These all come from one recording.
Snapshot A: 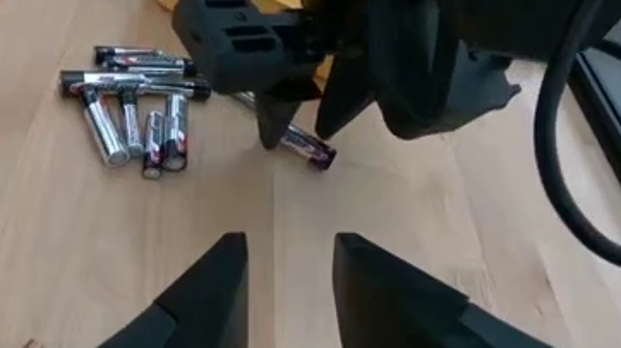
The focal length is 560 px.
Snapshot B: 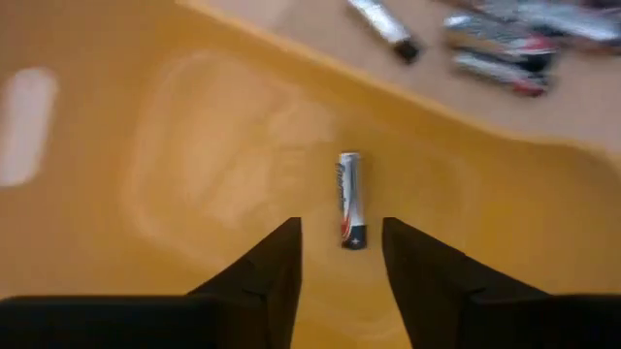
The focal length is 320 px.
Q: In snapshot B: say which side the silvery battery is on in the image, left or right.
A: Right.
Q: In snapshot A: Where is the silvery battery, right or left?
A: Left.
